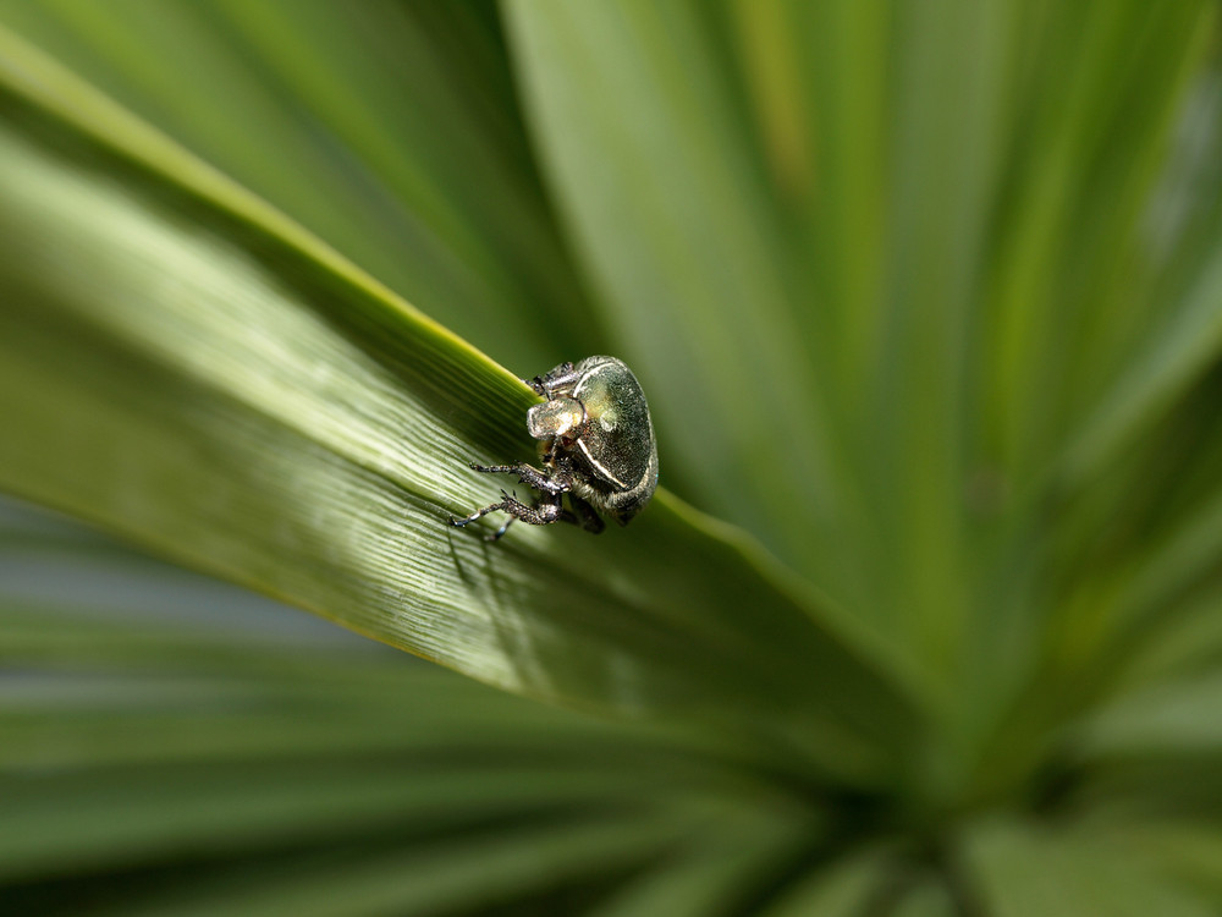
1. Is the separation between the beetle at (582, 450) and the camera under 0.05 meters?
nope
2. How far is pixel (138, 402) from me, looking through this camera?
0.049 meters
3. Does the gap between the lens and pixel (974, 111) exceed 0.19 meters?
nope
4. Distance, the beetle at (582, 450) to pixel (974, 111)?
0.038 meters
